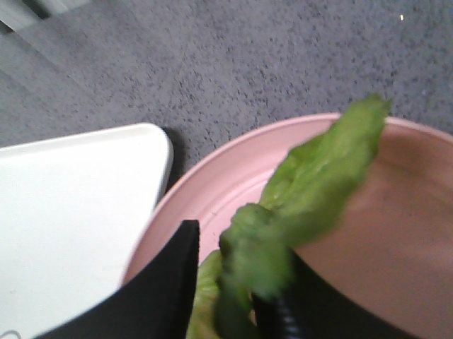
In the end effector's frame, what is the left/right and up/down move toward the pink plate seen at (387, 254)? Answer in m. right by 0.07 and down by 0.03
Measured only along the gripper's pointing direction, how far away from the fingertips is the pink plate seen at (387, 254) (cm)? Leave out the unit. 3
